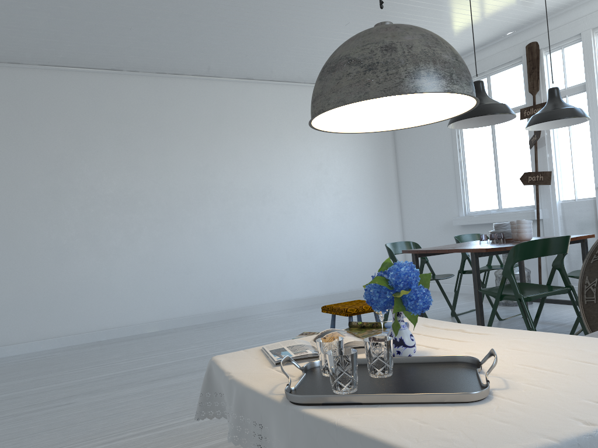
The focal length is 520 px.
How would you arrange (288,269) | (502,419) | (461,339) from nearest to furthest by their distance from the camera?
(502,419) < (461,339) < (288,269)

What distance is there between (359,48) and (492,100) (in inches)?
150

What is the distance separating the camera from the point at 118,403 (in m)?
4.04

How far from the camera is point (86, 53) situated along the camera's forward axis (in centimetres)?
648

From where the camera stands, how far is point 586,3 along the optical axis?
20.4ft

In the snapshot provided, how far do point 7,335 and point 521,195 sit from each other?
23.1ft

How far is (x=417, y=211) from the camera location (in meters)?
9.08

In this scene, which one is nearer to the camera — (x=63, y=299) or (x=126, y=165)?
(x=63, y=299)

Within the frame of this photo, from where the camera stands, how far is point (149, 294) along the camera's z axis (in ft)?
23.9

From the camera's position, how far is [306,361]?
6.41 feet

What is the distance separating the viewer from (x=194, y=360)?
5.28 m

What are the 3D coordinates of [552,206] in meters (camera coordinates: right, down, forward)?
(3.32, -0.35, 6.80)

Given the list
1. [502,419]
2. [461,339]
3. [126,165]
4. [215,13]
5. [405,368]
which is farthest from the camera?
[126,165]

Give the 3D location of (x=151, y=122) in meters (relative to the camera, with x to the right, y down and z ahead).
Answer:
(-2.10, -1.59, 7.39)

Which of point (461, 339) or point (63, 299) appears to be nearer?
point (461, 339)

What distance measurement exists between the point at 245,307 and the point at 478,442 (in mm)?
6953

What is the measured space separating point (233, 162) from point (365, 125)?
5992 mm

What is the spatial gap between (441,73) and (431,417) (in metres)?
1.01

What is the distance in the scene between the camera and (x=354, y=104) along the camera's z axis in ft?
6.96

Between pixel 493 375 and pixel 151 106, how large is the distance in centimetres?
680

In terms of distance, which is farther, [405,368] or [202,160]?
[202,160]

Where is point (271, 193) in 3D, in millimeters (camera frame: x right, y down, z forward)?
(-442, -629, 8245)

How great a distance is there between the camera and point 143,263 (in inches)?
286
